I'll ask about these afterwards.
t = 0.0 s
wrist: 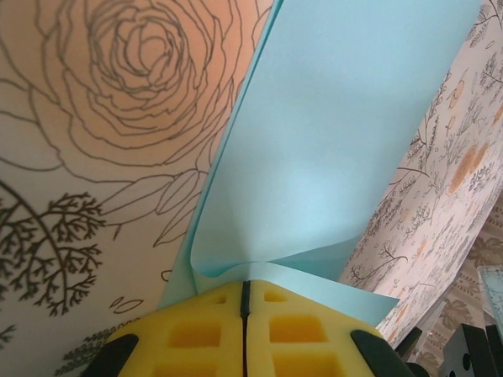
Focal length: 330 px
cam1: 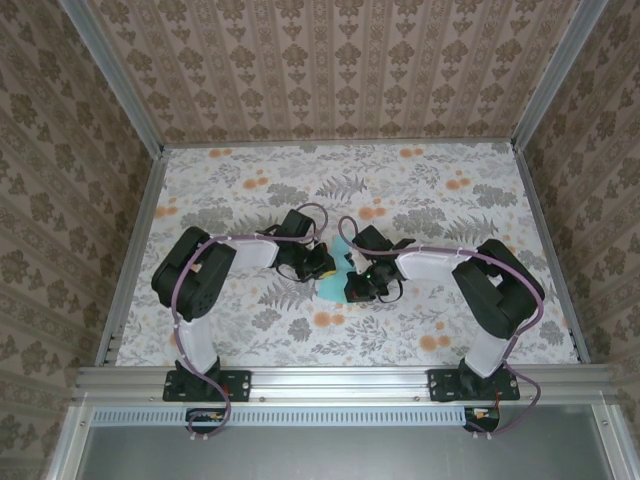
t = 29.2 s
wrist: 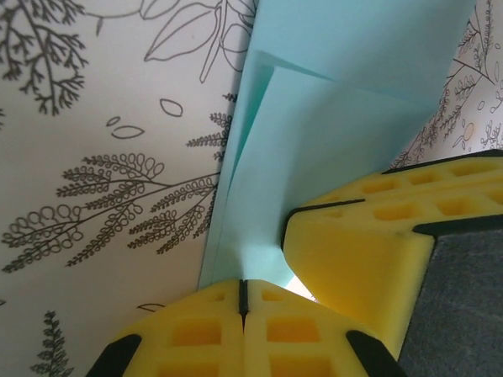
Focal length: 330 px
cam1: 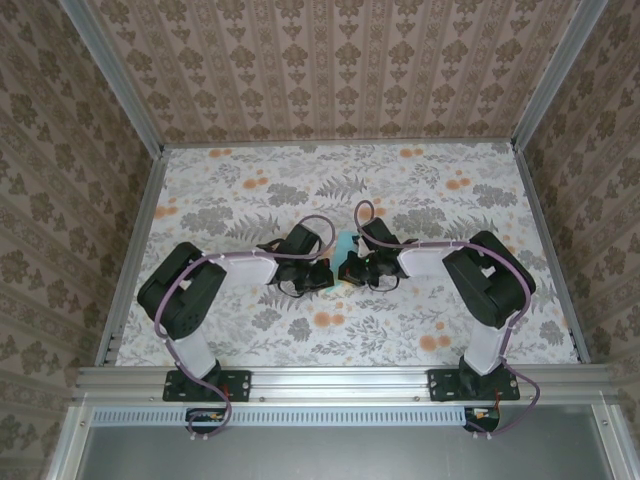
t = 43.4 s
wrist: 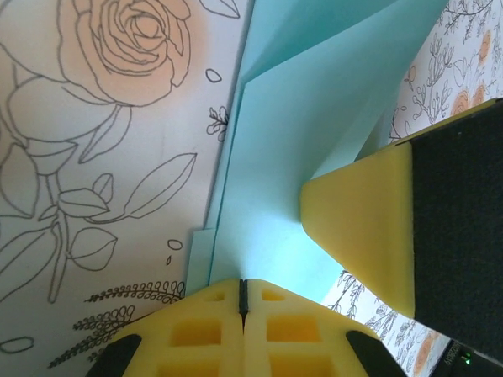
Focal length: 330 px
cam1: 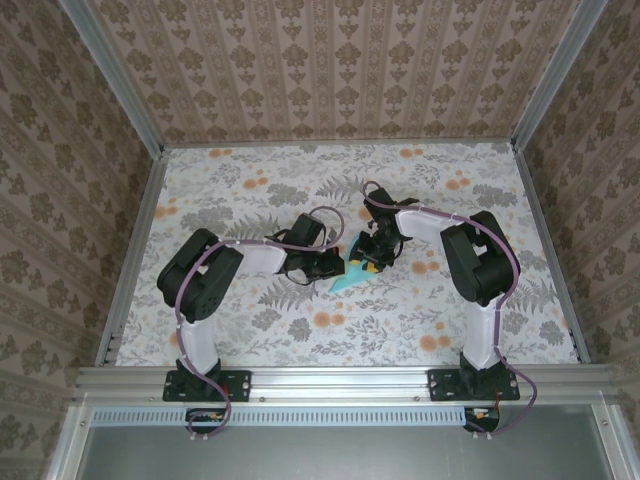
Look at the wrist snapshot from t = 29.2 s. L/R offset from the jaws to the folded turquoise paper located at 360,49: 34 millimeters right
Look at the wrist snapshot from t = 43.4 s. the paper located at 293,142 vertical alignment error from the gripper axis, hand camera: 38 millimeters up
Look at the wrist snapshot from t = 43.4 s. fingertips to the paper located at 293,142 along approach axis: 22 millimeters
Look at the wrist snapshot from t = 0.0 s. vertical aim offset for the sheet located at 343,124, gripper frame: 43 millimeters up
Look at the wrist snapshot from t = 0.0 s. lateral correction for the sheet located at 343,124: right
